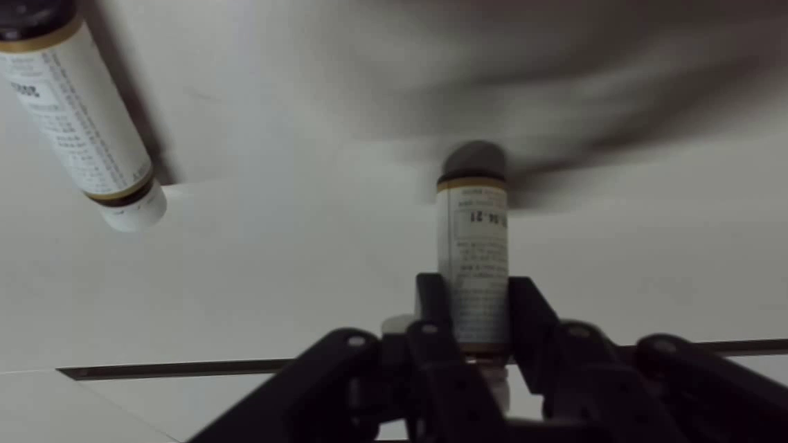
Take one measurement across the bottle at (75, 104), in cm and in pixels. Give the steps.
Physical size ≈ 2.4 cm
Edges: (39, 127), (113, 82)
Apparent size = √((113 − 39)² + (127 − 82)²) = 87 px
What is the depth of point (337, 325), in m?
0.28
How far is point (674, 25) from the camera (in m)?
0.14
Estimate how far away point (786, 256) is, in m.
0.21
